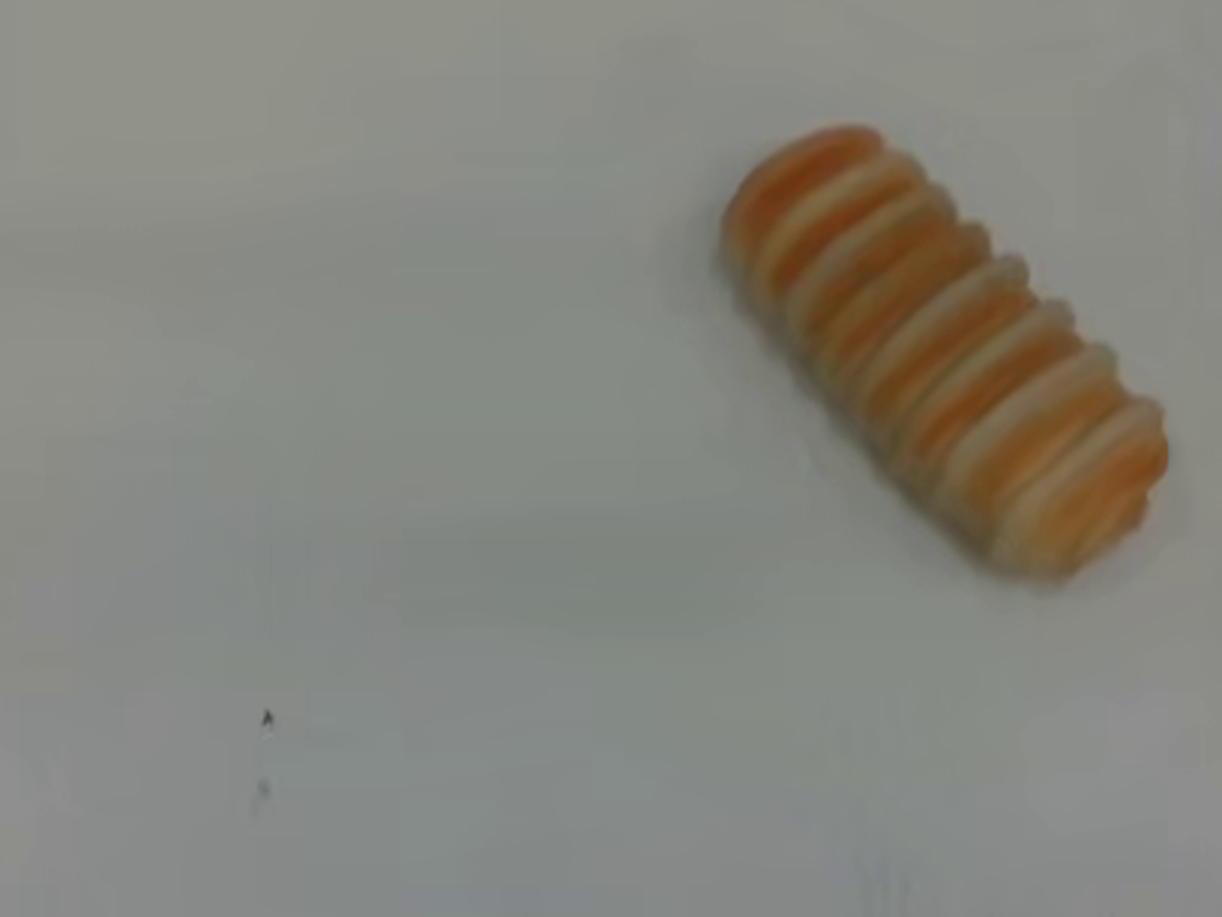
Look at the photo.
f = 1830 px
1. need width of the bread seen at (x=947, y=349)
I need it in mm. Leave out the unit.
63
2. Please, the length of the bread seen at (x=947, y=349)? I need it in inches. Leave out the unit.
5.7
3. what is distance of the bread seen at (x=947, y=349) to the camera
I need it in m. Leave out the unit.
0.488
